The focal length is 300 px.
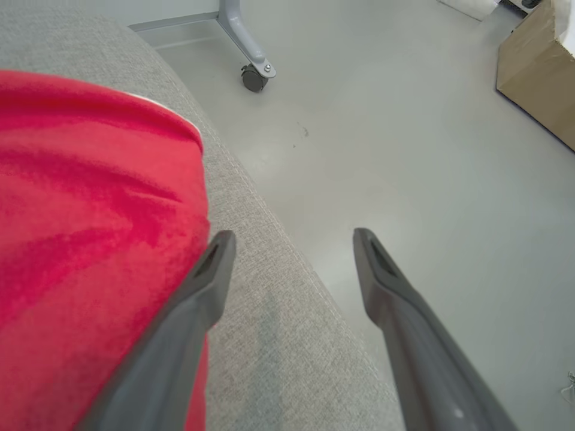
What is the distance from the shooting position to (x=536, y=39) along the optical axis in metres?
1.01

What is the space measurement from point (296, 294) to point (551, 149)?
131.6 cm

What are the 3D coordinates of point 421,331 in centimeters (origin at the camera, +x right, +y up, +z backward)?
(3.0, -2.6, -6.7)

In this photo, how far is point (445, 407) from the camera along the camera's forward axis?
0.05 m

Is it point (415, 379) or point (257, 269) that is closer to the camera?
point (415, 379)

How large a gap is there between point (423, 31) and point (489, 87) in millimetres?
315

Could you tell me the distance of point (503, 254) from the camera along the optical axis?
27.41 inches

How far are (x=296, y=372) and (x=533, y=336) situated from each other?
2.720 feet

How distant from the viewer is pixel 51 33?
184mm

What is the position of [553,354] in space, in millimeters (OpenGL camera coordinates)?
(649, -339, -704)

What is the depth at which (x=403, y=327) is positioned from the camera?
0.231 ft

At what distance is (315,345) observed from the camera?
6.71 inches

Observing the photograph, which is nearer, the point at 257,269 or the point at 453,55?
the point at 257,269

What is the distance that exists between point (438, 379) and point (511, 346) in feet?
2.71

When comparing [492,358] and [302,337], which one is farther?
[492,358]

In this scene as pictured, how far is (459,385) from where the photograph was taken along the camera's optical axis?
0.06 m

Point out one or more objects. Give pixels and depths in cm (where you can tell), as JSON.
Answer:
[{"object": "cardboard box", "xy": [569, 78], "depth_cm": 86.1}, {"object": "caster wheel", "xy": [254, 76]}, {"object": "floor", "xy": [438, 179]}, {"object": "red garment", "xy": [38, 239]}]

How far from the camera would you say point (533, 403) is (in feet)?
2.08
